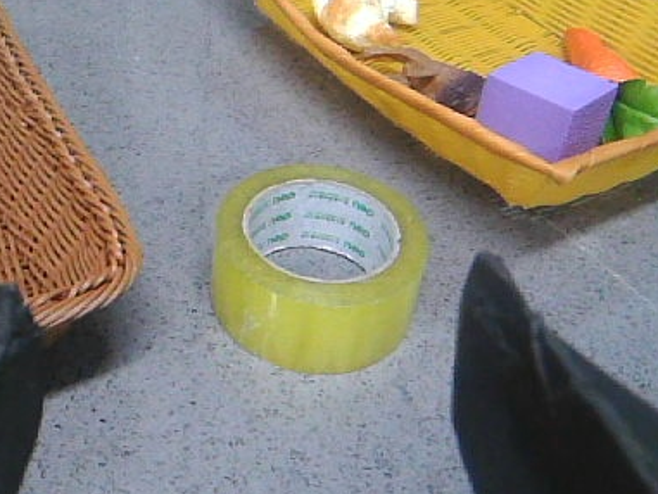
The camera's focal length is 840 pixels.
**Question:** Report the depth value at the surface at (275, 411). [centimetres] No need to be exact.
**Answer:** 41

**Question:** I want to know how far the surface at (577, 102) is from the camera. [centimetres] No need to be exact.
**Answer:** 51

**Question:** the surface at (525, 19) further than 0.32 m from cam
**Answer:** yep

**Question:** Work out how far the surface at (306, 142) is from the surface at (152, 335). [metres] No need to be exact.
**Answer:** 0.20

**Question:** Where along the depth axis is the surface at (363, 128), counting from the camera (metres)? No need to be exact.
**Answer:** 0.60

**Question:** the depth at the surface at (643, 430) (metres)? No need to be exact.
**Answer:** 0.08

